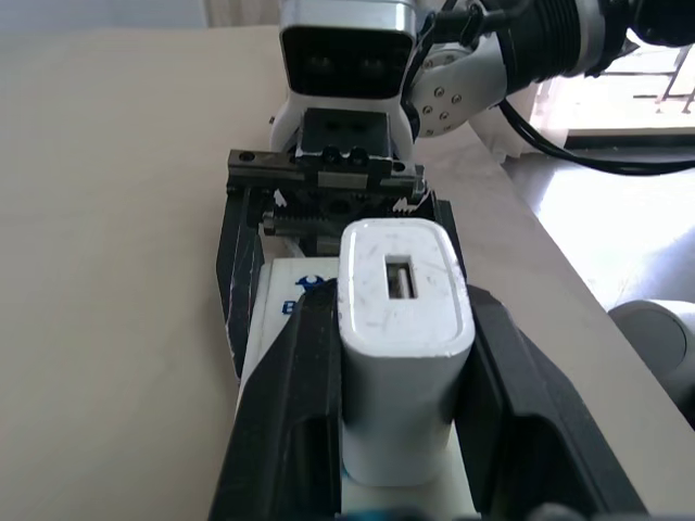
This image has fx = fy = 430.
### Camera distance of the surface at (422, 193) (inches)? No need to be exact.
7

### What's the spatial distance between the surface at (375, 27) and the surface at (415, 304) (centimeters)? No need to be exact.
10

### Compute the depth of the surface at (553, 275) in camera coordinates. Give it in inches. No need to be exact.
8

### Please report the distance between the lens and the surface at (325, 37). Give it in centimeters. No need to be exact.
13

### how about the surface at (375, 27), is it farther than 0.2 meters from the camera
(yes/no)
No

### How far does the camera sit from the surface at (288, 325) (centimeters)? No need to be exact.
8

